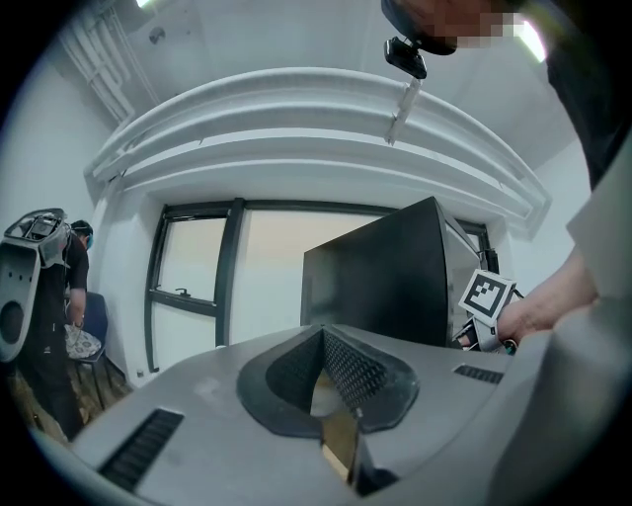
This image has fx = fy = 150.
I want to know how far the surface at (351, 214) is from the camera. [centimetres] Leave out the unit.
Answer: 117.2
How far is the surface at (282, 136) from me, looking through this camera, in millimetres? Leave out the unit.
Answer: 798
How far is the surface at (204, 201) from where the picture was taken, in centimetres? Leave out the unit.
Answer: 111.9
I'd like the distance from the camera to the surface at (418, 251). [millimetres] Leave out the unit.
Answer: 138
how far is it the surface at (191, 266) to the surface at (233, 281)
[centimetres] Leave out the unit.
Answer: 44.8
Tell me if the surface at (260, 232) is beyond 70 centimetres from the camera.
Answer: yes
